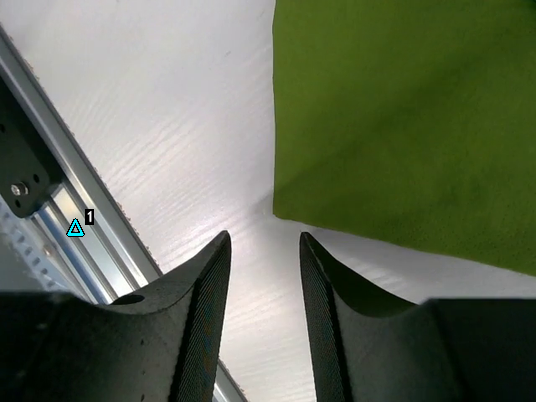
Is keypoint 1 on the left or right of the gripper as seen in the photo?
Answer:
Left.
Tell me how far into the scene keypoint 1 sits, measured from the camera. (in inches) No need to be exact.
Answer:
9 inches.
